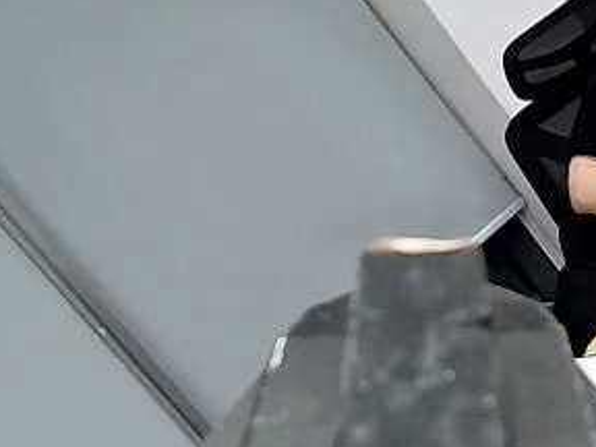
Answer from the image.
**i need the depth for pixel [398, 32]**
1748 millimetres

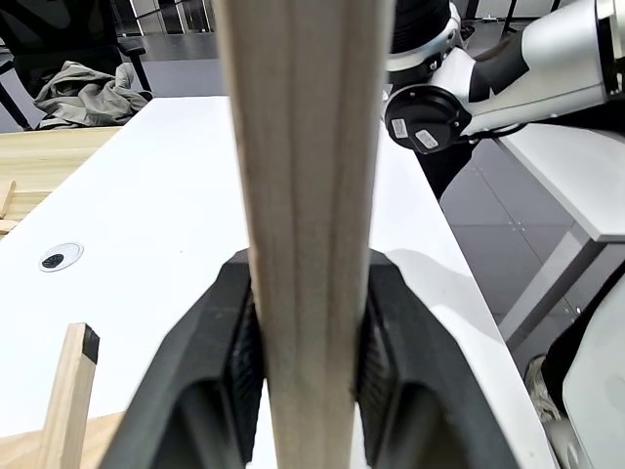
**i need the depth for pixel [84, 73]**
1318 millimetres

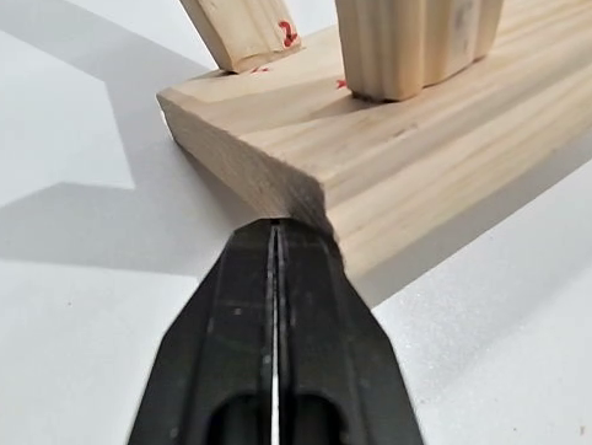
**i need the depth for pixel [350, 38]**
92 millimetres

